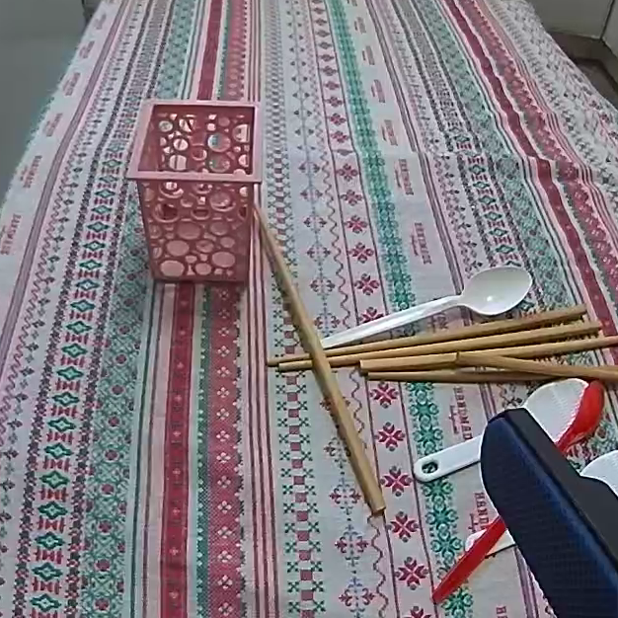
- real length of the pink basket (centimetres)? Tell me briefly.
- The length of the pink basket is about 12.0 cm.
- Hey, how wide's the pink basket (centimetres)? Answer in a sentence.
- To fit around the pink basket, the fingers should spread 6.8 cm.
- how far the chopstick at (309, 335) from the pink basket at (199, 152)
Use centimetres. Answer in a sentence.
- The segment joining the chopstick at (309, 335) and the pink basket at (199, 152) has a length of 14.5 cm.
